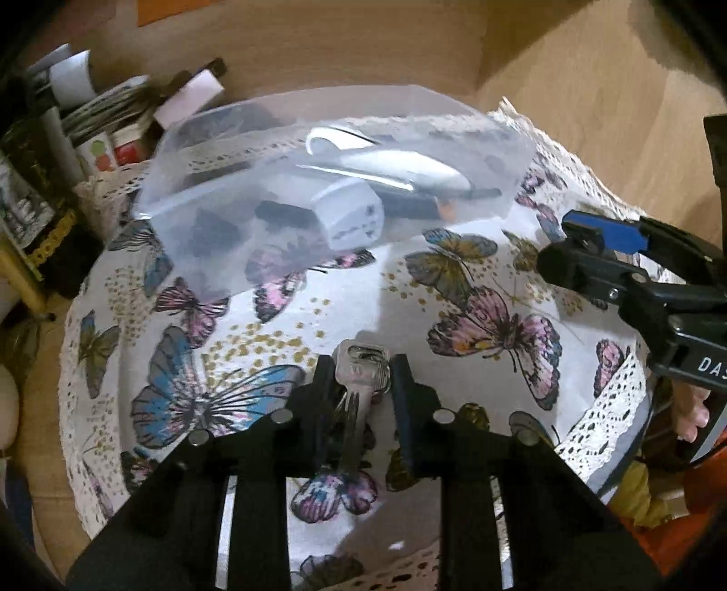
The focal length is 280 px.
Relative to the camera, pixel (395, 221) sits at a depth of 6.7 inches.
Comparing pixel (580, 361) with pixel (318, 76), the nearer to the camera is pixel (580, 361).
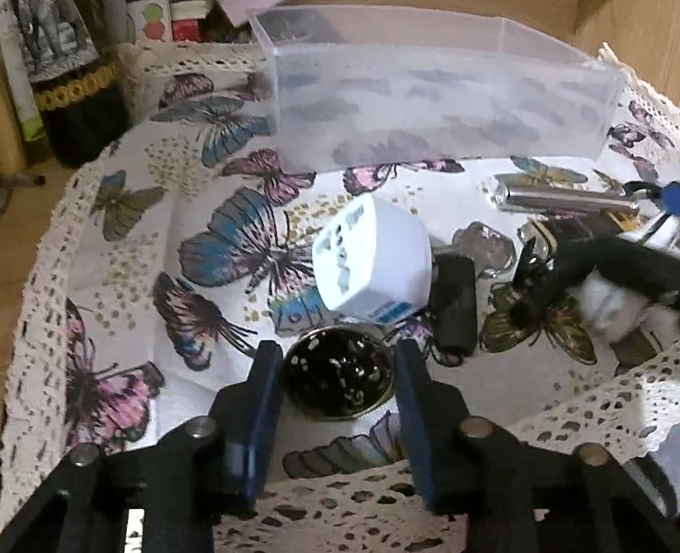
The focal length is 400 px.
Relative to the camera, pixel (568, 330) sits at a depth of 5.8 inches.
Comparing pixel (560, 104) with pixel (186, 285), the nearer to the camera is pixel (186, 285).
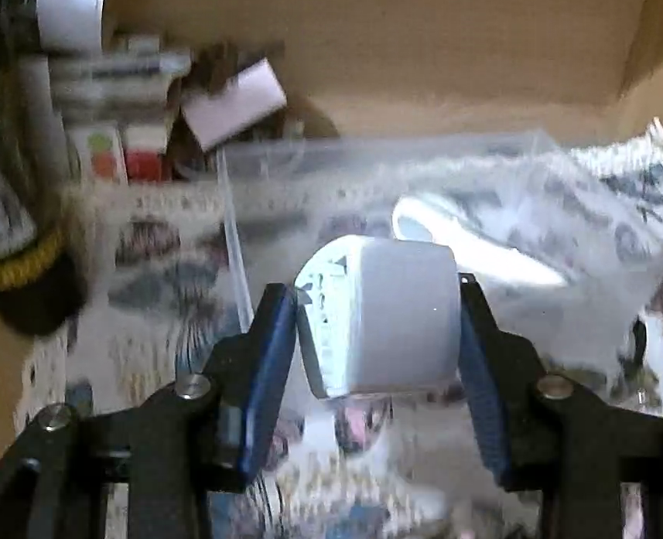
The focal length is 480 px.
Relative to the camera, pixel (108, 67) sits at a depth of 9.8 inches.
Comparing pixel (606, 243) with pixel (162, 208), the nearer to the camera is pixel (162, 208).
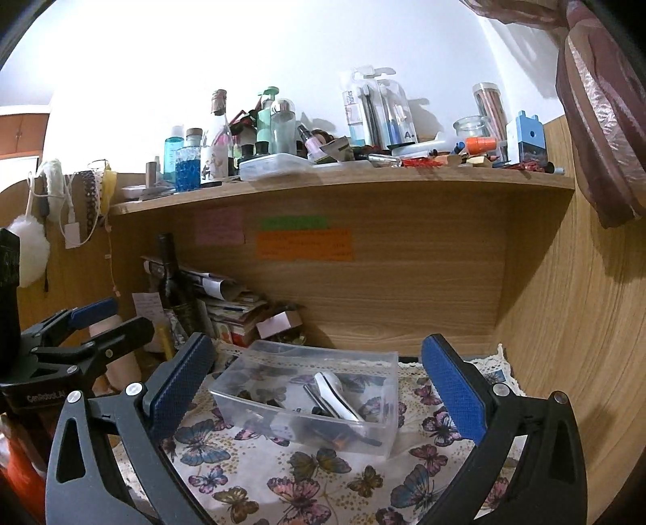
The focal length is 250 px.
Relative to the camera, pixel (372, 294) sits at a depth of 19.3 inches.
Comparing pixel (327, 439) with pixel (375, 271), the nearer to the camera is pixel (327, 439).
